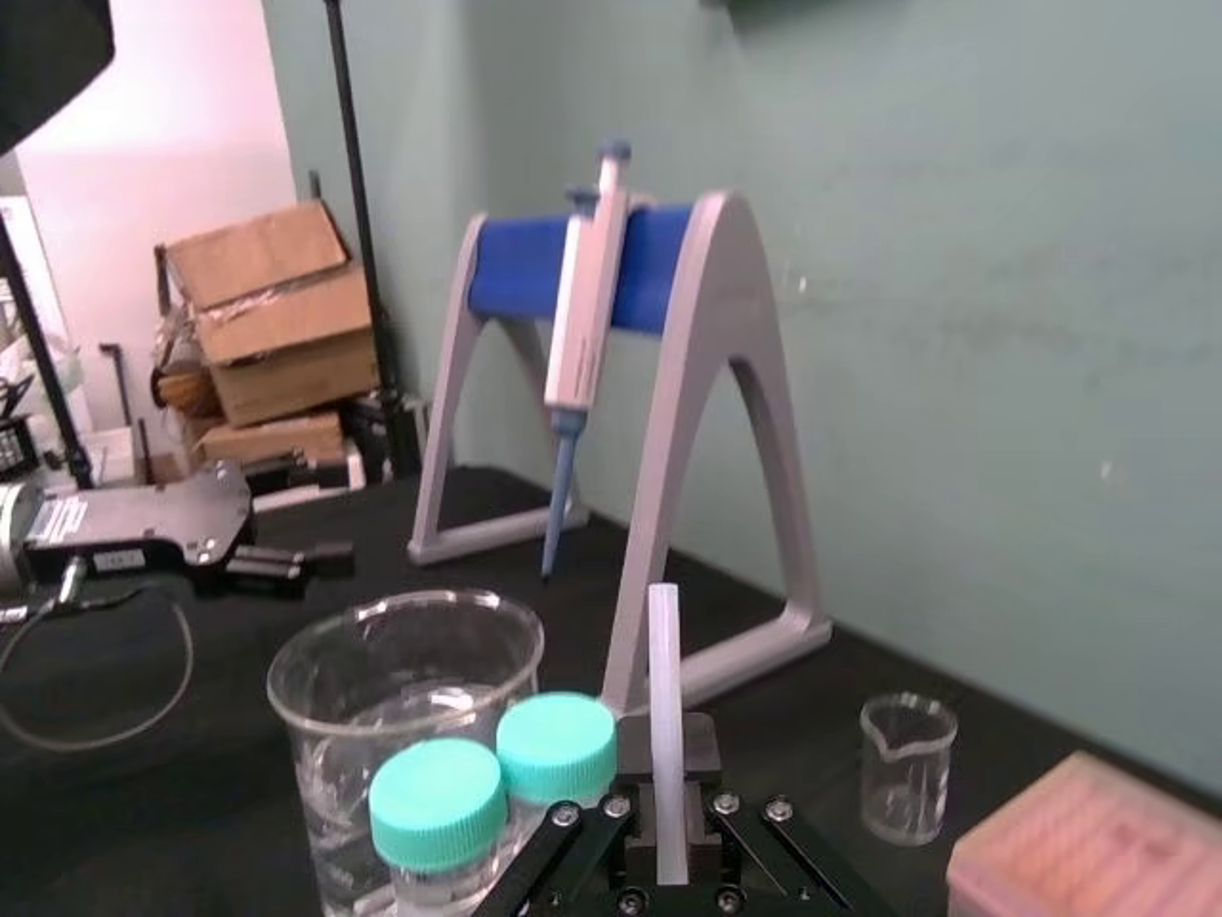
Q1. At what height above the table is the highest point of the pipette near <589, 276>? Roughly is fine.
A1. ~27 centimetres.

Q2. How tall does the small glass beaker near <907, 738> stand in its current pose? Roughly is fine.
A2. ~5 centimetres.

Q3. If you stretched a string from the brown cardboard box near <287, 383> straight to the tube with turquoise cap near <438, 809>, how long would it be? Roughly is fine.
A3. ~181 centimetres.

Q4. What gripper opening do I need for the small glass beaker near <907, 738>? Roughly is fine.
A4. ~3 centimetres.

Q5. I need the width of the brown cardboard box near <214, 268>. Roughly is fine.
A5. ~15 centimetres.

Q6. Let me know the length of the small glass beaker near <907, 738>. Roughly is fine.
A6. ~6 centimetres.

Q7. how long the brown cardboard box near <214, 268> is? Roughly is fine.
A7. ~35 centimetres.

